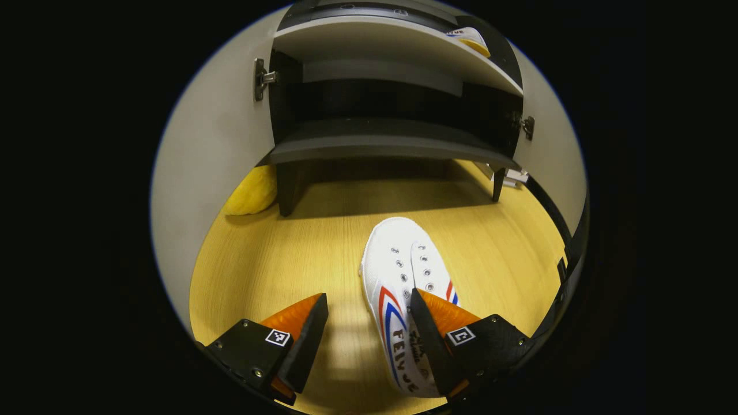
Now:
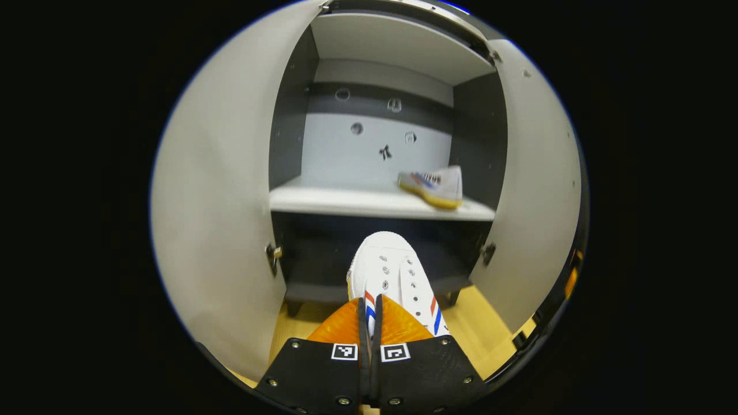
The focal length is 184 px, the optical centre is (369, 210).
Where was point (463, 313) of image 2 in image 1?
[509, 212]
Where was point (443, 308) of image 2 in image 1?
[488, 203]
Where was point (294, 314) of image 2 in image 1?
[289, 210]
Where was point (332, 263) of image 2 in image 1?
[344, 127]
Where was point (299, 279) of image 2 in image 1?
[293, 139]
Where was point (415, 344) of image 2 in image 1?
on the gripper
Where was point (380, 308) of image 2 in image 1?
on the gripper
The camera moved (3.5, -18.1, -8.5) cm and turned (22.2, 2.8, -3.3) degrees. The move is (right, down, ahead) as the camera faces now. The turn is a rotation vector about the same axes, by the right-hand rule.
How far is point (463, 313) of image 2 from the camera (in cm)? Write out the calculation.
Same point in image 1: (509, 212)
Lens distortion: too large to triangulate
Depth by eye ≈ 39.5 cm
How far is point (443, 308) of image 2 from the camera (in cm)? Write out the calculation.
Same point in image 1: (488, 203)
Lens distortion: too large to triangulate
Depth by eye ≈ 42.0 cm
